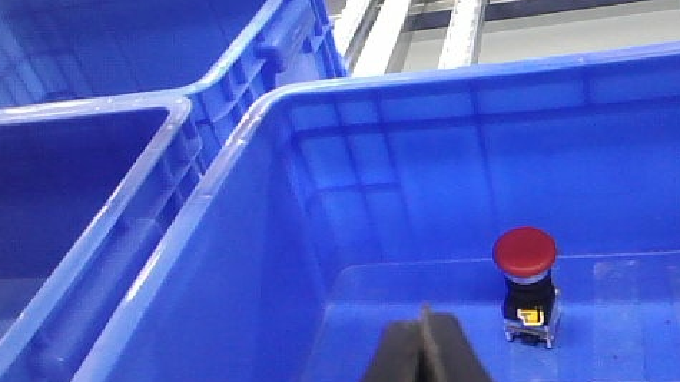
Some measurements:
The remaining forward travel before the fingers are even with the red button located at column 524, row 251 is 11.4 inches.
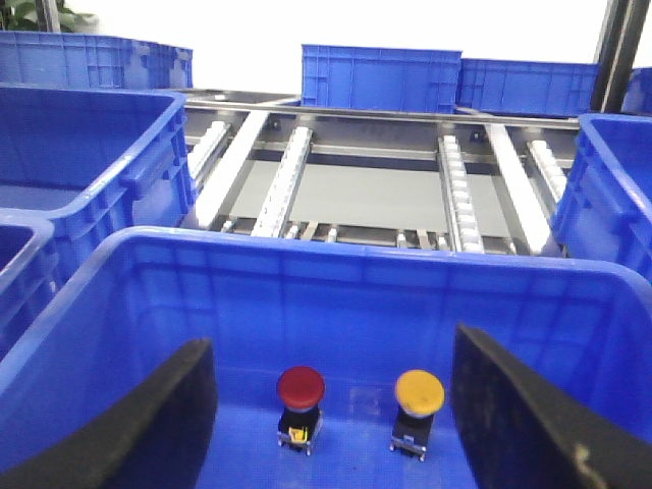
The remaining forward travel before the fingers are even with the orange-yellow button located at column 420, row 389 is 9.2 inches.
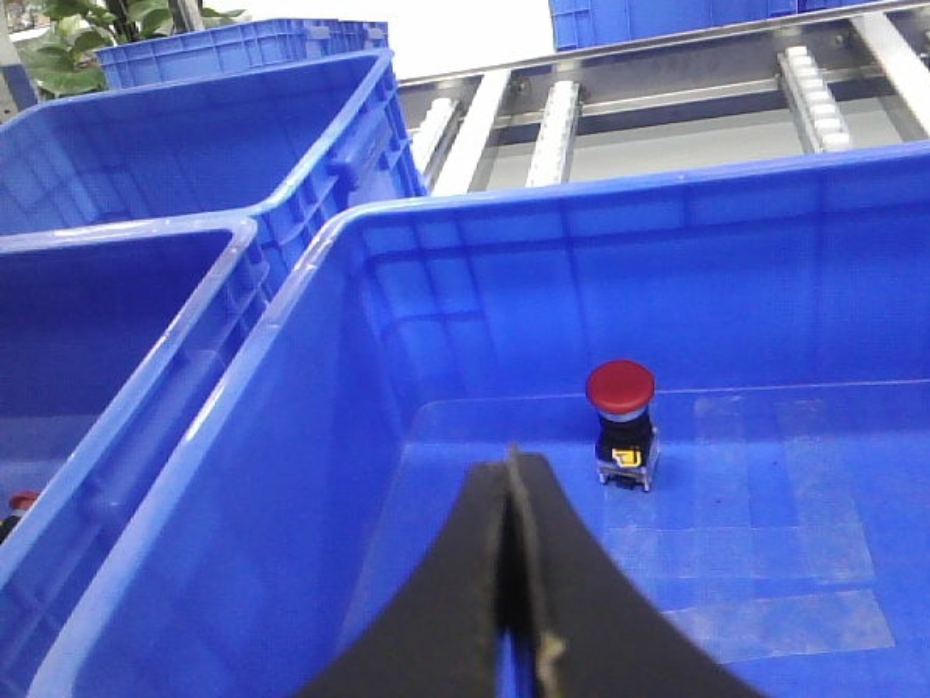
The remaining forward travel before the fingers are even with the red button located at column 620, row 385 is 11.4 inches.
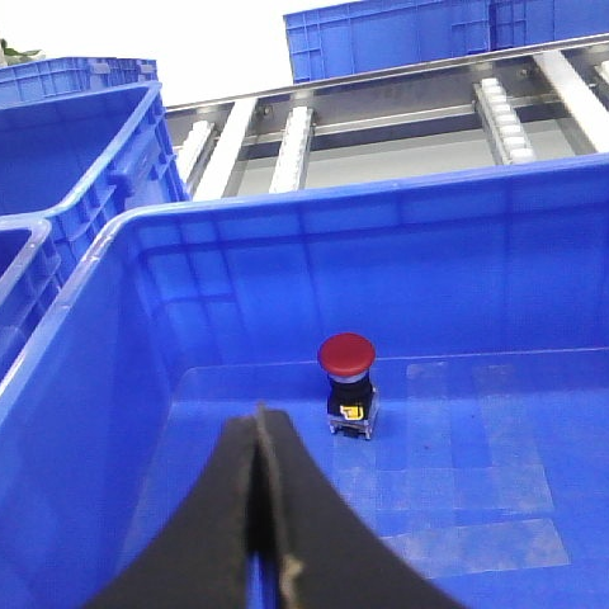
The remaining forward travel before the fingers are even with the red button located at column 345, row 354 is 11.4 inches.
